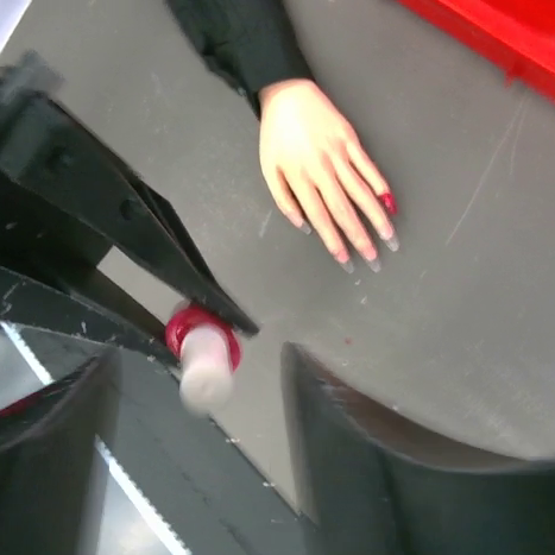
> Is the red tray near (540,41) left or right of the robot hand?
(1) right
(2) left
1
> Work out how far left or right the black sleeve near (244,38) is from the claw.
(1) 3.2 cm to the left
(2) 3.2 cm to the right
2
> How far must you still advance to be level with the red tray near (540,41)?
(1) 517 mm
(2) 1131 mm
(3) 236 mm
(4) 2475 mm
3
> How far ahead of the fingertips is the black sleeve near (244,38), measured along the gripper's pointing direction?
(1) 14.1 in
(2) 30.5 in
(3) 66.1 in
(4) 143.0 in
1
